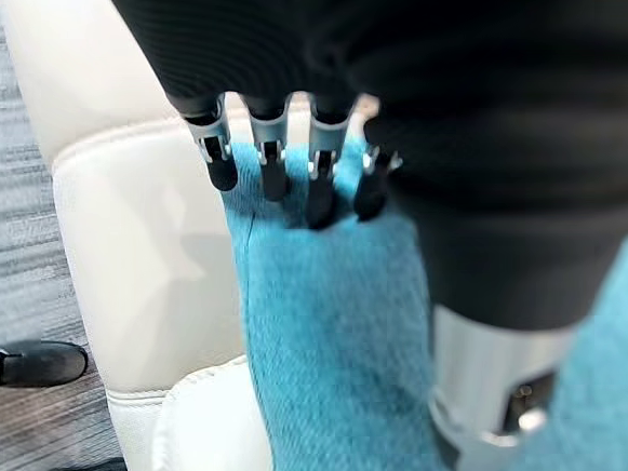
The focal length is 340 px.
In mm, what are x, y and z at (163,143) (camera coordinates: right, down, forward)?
(-91, -56, 212)

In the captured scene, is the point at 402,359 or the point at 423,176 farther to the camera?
the point at 402,359

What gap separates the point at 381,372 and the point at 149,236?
0.163m

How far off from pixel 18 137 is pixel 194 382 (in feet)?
2.081

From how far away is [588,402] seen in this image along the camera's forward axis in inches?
4.39

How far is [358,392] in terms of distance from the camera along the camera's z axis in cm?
11.7

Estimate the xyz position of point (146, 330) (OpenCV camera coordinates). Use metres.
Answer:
(-0.106, 0.060, 0.216)

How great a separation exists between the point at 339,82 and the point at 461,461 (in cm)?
10.3

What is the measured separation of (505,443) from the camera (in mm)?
77

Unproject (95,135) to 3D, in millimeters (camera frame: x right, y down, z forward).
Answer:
(-136, -62, 220)

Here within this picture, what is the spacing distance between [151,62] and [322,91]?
0.137 feet

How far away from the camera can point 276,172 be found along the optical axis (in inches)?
6.22

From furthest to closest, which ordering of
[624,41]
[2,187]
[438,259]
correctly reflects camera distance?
[2,187] > [438,259] > [624,41]

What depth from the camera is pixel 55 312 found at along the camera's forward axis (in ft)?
1.903

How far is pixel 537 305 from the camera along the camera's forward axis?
60 mm

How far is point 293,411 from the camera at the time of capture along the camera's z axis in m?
0.125

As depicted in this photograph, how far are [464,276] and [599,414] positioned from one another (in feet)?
0.319

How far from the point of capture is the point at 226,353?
209 mm

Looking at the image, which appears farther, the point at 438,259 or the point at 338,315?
the point at 338,315

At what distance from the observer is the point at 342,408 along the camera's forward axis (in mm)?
117

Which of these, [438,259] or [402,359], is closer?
[438,259]

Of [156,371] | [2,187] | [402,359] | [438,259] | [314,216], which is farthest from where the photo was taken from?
[2,187]

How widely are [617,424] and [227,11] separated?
16.2cm
